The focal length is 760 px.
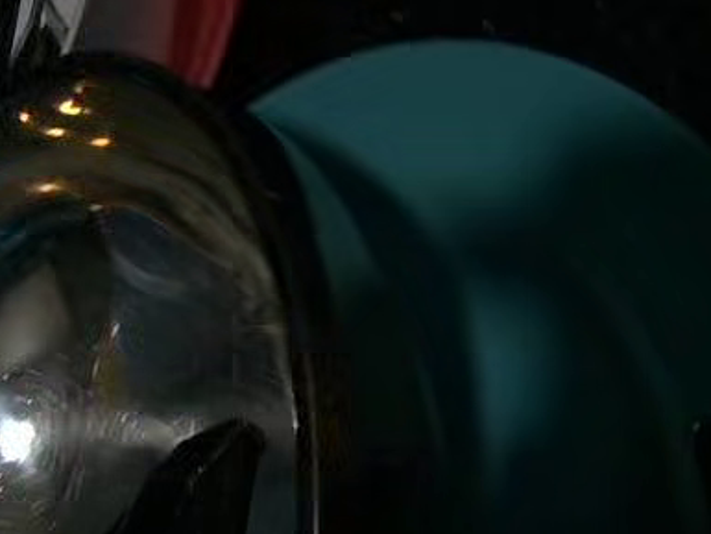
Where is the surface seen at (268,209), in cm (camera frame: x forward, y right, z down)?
(9.7, -1.1, -0.7)

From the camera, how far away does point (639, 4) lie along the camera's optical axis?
6.03 inches

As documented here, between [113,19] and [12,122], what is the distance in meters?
0.07

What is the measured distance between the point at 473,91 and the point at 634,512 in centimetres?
8.9

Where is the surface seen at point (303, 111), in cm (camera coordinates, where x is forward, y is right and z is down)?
(18.8, -1.2, -3.8)

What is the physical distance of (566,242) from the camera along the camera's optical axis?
0.14 metres

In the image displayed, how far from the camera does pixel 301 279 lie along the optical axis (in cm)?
9.4

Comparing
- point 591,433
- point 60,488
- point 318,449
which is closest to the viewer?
point 318,449

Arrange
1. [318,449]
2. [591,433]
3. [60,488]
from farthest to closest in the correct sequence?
[60,488], [591,433], [318,449]

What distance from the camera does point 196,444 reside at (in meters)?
0.10

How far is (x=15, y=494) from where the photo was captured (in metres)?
0.18

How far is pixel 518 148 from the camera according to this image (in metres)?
0.15

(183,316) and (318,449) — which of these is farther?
(183,316)

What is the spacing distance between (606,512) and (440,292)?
0.06 metres

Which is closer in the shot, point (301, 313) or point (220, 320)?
point (301, 313)

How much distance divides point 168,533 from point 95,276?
0.10 m

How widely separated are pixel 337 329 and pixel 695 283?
66 millimetres

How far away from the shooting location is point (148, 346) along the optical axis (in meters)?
0.16

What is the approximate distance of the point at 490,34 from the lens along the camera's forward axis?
17.5cm

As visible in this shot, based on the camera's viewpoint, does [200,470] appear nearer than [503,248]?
Yes

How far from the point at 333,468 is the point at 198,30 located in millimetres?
179

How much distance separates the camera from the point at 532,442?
0.14m

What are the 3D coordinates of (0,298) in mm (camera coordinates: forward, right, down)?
(183, -83, 8)
